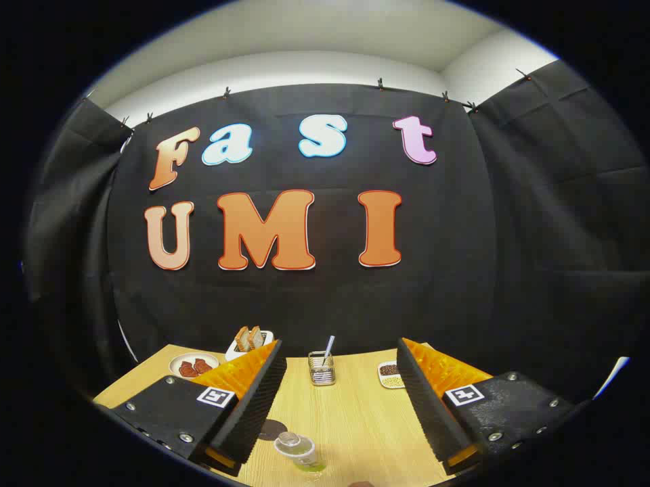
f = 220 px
Pixel (376,109) — depth?
(A) 30.0 in (B) 18.3 in (C) 11.2 in
(A)
Please estimate how far pixel (200,220) lies from pixel (376,109).
(A) 20.4 in (B) 7.3 in (C) 12.2 in (D) 34.2 in
(D)
checking depth order, pixel (200,220) or pixel (361,364) nearer the camera?
(A) pixel (200,220) (B) pixel (361,364)
(B)
What depth does the camera see pixel (267,185) at?
(A) 13.9 in (B) 20.1 in (C) 29.0 in (D) 41.9 in
(C)
How far back from the lens is pixel (271,326)?
(A) 28.2 in (B) 39.9 in
(A)
camera to pixel (420,315) distance pls
(A) 57.6 in (B) 6.8 in (C) 28.3 in (D) 13.9 in
(C)
I need the actual distance from pixel (271,326) to pixel (361,364), not the on-screen one.
(A) 20.0 in (B) 13.7 in (C) 9.3 in
(B)
